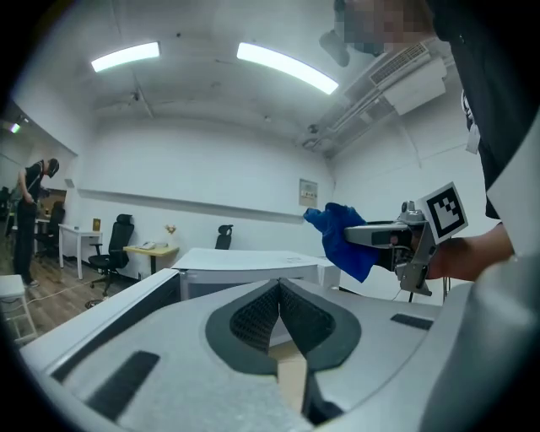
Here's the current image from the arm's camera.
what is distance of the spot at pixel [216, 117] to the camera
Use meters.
1.92 m.
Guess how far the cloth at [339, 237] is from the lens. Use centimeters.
19 cm.
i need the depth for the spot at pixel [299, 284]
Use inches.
4 in.
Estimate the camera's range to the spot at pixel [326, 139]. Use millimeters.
2322 mm.
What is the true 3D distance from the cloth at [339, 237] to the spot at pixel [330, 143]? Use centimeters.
297 cm.
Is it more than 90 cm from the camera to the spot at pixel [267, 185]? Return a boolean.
True
